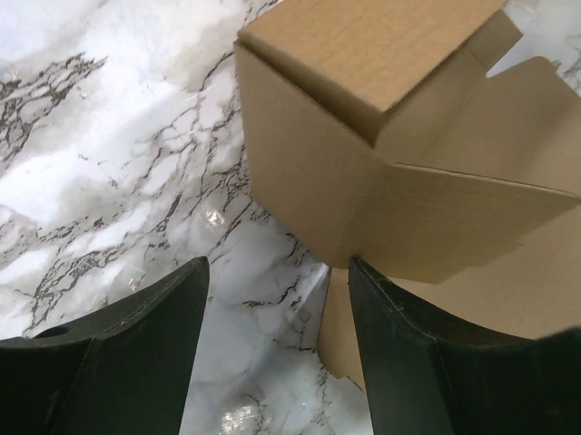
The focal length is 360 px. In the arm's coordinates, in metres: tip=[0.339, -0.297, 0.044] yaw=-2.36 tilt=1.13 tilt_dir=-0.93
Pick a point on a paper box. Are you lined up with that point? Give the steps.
Paper box: pixel (313, 173)
Spot straight below the gripper: (265, 271)
Offset right in the picture ≈ 0.002 m
Offset up in the picture ≈ 0.026 m
Picture right, in the arm's axes = (cos(yaw), sin(yaw)) = (cos(-2.36), sin(-2.36)) = (-0.710, -0.704)
Picture up, in the arm's axes = (-sin(yaw), cos(yaw)) = (0.704, -0.710)
Move = offset right · picture right + offset up · picture up = 0.002 · (-0.710, -0.704) + 0.026 · (0.704, -0.710) = (0.017, -0.020) m
Target = tip + move = (0.339, -0.297) + (0.017, -0.020) = (0.356, -0.317) m
Distance to move = √(0.017² + (-0.020)²) = 0.026 m
Lined up (within 0.02 m)? 0.026 ≥ 0.02, so no
